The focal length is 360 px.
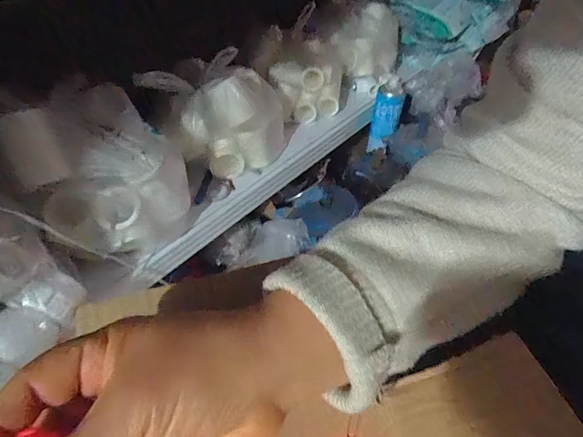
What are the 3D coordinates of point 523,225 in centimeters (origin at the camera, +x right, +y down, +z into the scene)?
(13.6, 0.4, 21.0)

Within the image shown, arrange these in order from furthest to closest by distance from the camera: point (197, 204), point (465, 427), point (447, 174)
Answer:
point (197, 204) > point (447, 174) > point (465, 427)

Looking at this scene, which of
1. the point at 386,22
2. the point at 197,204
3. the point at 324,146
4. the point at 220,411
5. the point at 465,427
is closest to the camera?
the point at 220,411

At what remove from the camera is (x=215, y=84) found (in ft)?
2.09

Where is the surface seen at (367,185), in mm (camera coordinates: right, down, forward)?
(173, -75, 815)

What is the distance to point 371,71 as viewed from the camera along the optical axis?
3.131 ft

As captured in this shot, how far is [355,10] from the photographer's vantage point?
1.02m

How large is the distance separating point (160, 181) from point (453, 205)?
1.433 feet

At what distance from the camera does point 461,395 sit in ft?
0.66

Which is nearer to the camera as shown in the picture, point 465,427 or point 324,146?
point 465,427

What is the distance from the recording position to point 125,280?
0.55 meters

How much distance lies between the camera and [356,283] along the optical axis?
0.17 metres

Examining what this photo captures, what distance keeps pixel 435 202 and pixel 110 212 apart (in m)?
0.45

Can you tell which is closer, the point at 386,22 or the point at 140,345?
the point at 140,345

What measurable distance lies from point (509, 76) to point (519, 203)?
7.9 centimetres

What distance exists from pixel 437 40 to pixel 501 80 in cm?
97.3

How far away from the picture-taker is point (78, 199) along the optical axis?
0.50m

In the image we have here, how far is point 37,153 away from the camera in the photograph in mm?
474

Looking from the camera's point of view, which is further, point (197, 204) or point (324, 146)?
point (324, 146)

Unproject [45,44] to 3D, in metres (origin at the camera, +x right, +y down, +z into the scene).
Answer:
(-0.370, -0.262, 0.540)

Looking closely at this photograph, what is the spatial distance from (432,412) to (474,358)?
39 millimetres

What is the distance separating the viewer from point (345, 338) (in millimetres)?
158

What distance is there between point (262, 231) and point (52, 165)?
0.30m
